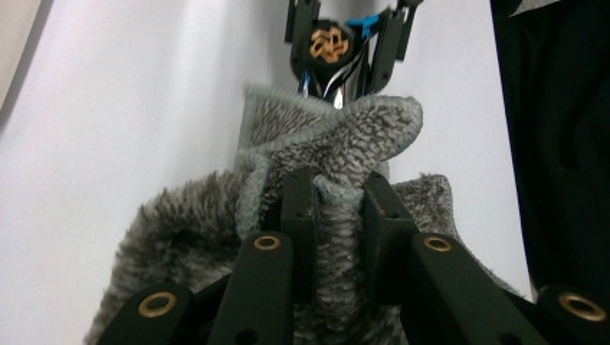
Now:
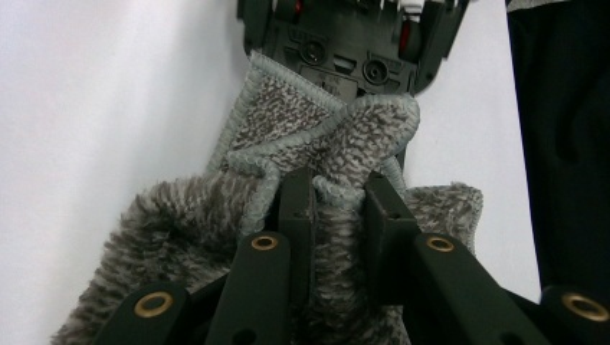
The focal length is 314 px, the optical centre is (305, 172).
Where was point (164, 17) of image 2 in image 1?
[197, 82]
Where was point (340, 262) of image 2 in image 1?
moved
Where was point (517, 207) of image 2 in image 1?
[507, 221]
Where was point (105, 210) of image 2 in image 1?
hidden
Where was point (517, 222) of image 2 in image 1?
[508, 233]
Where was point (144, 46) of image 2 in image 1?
[184, 108]
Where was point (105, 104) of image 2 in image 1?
[159, 158]
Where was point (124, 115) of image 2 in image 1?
[173, 166]
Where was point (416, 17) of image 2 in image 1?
moved
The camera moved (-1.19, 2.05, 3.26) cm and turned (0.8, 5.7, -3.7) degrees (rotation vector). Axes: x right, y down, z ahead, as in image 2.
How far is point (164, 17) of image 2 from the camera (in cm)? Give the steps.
In image 1: (197, 82)
Lens distortion: small
Corrected for the turn = (197, 82) rotated by (-0.8, -5.7, 3.7) degrees = (167, 75)
Parallax in y = 75 - 17 = 58 px
Pixels from centre = 75 - 172 = -97 px
Depth = (focal length * move down - pixels from centre * move ahead) / parallax = (314 * 2.05 - (-97) * 3.26) / 58 = (643.7 - (-316.22)) / 58 = 959.92 / 58 = 16.6 cm
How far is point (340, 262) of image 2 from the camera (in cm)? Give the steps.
In image 1: it moved, so can't triangulate
Depth by eye ~ 8.6 cm
